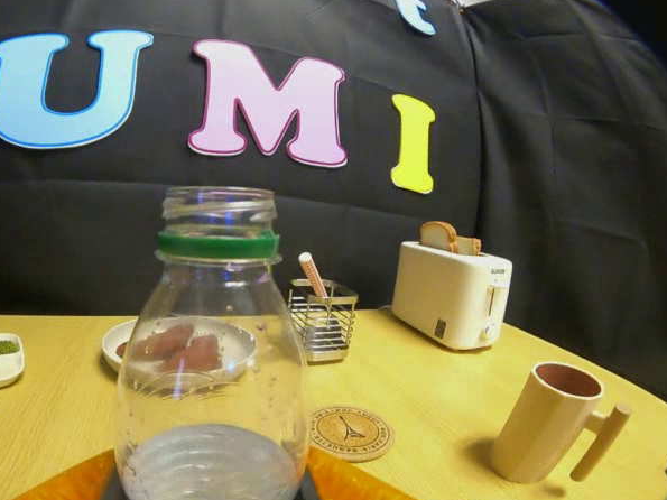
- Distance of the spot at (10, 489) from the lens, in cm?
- 11.9 centimetres
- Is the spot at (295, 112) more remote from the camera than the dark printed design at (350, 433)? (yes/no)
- yes
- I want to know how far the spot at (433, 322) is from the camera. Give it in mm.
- 599 millimetres
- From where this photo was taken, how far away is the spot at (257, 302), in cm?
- 8.9 centimetres
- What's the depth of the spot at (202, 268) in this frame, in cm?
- 8.5 centimetres
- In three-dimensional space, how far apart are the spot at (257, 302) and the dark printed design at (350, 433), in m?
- 0.263 metres
